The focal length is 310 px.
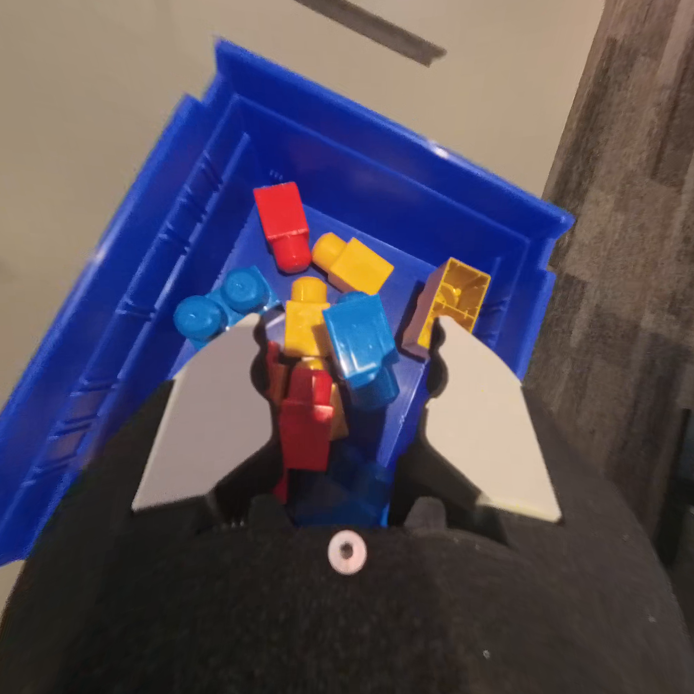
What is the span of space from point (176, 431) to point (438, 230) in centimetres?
20.8

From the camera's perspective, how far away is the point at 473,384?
0.089 m

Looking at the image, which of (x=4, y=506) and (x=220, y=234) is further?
(x=220, y=234)

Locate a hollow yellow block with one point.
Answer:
(457, 301)

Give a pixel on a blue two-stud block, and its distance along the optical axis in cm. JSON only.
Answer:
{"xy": [220, 309], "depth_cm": 19.7}

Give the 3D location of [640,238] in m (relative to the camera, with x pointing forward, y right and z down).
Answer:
(1.153, 1.120, -0.417)

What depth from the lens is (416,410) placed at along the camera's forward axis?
9.59 inches

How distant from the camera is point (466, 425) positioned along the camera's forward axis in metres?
0.077

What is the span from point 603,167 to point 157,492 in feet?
5.443

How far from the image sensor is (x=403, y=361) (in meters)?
0.257

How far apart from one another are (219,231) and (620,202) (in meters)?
1.547

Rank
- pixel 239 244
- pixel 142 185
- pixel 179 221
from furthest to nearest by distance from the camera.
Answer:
pixel 239 244 > pixel 179 221 > pixel 142 185

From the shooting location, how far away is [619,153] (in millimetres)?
1165

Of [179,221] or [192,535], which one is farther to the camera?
[179,221]

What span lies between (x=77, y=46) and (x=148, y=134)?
0.293 ft

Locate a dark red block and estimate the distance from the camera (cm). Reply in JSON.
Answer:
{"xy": [306, 417], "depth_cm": 18.4}

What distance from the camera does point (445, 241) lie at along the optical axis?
22.7cm

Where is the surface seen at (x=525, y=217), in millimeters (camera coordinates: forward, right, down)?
(178, 105, -76)

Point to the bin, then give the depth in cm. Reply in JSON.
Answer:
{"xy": [340, 162], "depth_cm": 19.5}

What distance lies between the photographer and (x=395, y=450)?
25.1 centimetres

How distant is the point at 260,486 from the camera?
0.238 feet
